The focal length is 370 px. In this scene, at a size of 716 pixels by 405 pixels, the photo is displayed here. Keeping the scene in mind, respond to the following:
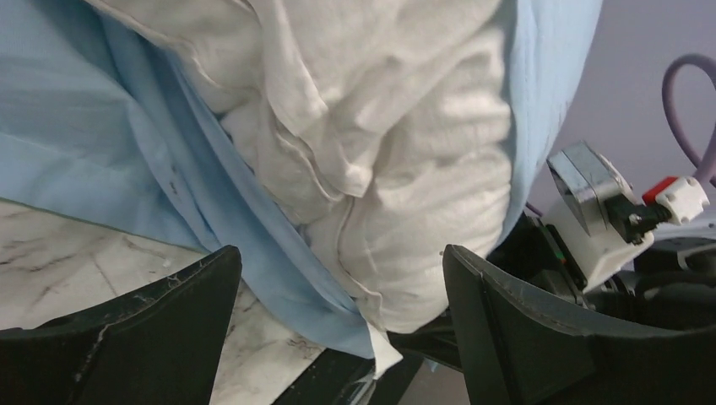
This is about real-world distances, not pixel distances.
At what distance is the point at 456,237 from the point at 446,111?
0.070 meters

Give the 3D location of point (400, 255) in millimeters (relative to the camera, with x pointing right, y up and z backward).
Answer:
(19, -24, -183)

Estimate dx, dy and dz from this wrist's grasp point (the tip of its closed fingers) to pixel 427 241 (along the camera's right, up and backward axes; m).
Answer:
(0.039, 0.002, -0.028)

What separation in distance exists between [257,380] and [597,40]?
2.391ft

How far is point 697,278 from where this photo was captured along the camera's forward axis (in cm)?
24.9

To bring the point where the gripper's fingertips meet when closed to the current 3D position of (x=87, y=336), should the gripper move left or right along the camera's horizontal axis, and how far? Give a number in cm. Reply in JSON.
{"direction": "left", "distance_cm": 4.1}

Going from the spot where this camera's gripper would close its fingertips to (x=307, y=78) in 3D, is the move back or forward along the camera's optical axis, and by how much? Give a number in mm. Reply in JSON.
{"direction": "back", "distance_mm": 40}

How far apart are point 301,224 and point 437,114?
9.7 cm

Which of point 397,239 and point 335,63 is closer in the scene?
point 335,63

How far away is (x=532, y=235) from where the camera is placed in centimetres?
24.1

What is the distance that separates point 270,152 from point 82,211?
0.113 meters

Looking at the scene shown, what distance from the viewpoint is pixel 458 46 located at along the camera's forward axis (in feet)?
0.388

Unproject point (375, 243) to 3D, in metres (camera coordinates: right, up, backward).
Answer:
(0.007, -0.018, -0.180)

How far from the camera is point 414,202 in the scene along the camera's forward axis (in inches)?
6.40

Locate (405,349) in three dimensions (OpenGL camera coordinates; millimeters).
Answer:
(31, -102, -258)

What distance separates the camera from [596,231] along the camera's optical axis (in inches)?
7.91

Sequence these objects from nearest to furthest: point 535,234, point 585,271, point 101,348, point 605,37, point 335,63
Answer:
point 101,348
point 335,63
point 585,271
point 535,234
point 605,37

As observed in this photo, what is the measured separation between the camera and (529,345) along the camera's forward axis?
0.078 metres

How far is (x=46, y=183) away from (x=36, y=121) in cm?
2.8

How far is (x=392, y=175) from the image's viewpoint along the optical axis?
154mm

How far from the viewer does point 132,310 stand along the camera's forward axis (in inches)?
3.19

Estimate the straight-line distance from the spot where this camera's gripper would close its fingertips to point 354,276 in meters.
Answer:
0.057

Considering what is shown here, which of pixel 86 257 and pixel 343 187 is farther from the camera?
pixel 86 257

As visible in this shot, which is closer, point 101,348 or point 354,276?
point 101,348

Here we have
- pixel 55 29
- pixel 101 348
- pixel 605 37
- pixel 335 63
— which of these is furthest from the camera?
pixel 605 37

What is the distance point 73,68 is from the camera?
6.78 inches

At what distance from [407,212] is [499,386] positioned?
0.279 feet
